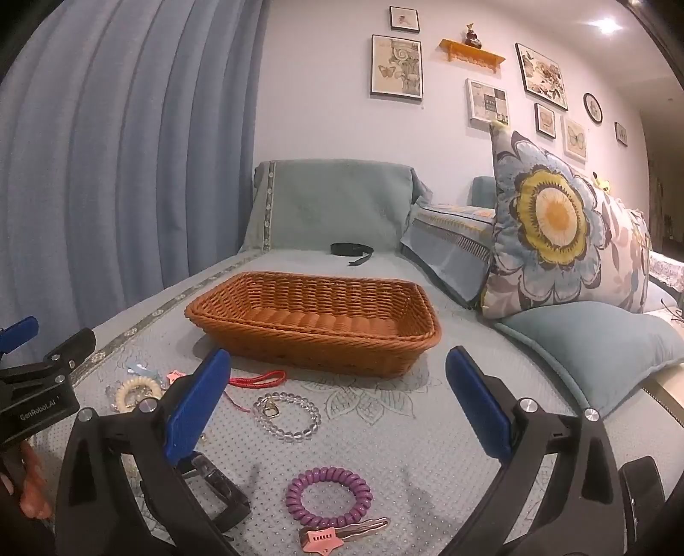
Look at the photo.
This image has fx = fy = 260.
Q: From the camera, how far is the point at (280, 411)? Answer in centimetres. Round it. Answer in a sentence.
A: The estimated depth of the point at (280, 411) from the camera is 22 cm.
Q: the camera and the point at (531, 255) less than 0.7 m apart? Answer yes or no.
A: Yes.
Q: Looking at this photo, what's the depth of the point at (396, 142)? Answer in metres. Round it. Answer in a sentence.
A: Seen from the camera, the point at (396, 142) lies at a depth of 1.29 m.
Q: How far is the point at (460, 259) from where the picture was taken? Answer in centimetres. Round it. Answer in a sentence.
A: From the viewpoint of this photo, the point at (460, 259) is 61 cm away.
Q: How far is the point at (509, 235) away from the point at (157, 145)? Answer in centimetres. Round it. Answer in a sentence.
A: In the real scene, the point at (509, 235) and the point at (157, 145) are separated by 89 cm, point to point.
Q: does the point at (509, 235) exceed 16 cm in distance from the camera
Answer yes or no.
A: Yes.
